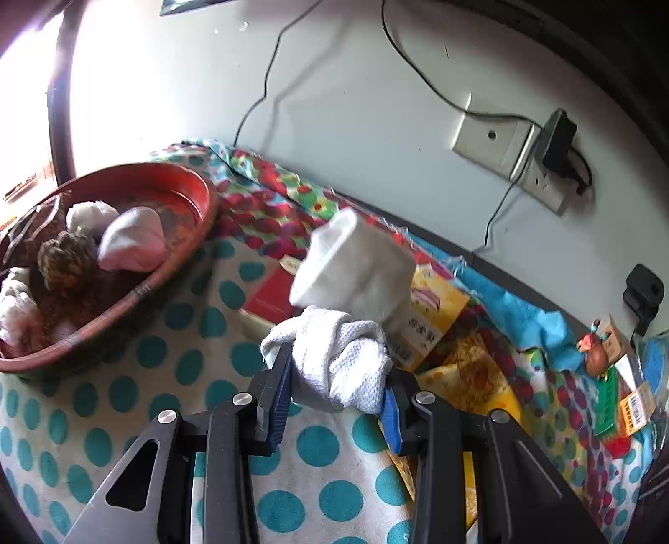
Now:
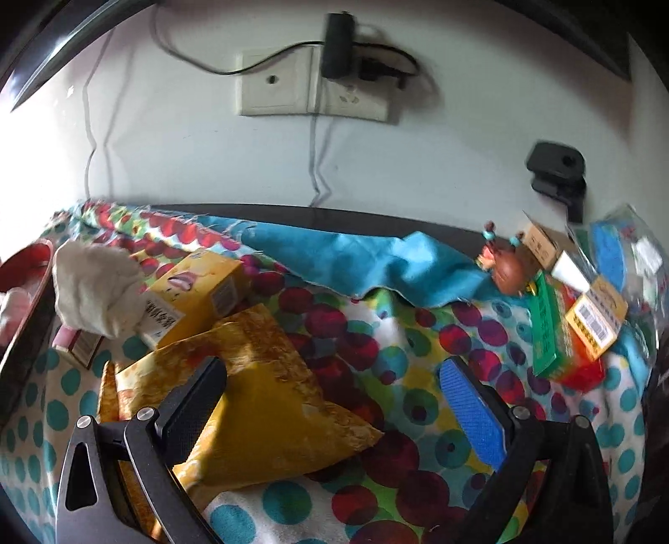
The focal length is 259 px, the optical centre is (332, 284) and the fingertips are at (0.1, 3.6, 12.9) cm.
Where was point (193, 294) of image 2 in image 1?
[443, 316]
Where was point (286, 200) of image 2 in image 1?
[455, 238]
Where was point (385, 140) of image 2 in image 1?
[549, 225]
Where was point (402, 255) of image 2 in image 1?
[544, 325]
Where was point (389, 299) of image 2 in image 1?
[540, 357]
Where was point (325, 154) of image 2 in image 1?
[504, 216]
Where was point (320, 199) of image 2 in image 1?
[482, 249]
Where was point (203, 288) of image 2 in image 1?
[449, 312]
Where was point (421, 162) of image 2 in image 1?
[563, 252]
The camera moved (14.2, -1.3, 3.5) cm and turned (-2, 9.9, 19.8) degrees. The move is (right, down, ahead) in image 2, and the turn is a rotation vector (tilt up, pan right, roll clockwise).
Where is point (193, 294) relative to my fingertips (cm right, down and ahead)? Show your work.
Same point in image 1: (443, 316)
Lens distortion: too large to triangulate
Depth ≈ 15.0 cm
Right of the camera ≈ -9.0 cm
Down from the camera ≈ 0.7 cm
Offset = (right, down, depth) − fingertips = (-9.0, 0.7, 15.0) − (0.1, 3.6, 12.9) = (-9.1, -2.9, 2.1) cm
Between the fingers? no
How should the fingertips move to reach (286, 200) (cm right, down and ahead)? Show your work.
Same point in image 1: (455, 238)
Lens distortion: too large to triangulate
Depth ≈ 31.6 cm
Right of the camera ≈ -5.9 cm
Down from the camera ≈ -10.8 cm
Offset = (right, down, depth) − fingertips = (-5.9, -10.8, 31.6) − (0.1, 3.6, 12.9) = (-6.0, -14.4, 18.7) cm
Between the fingers? no
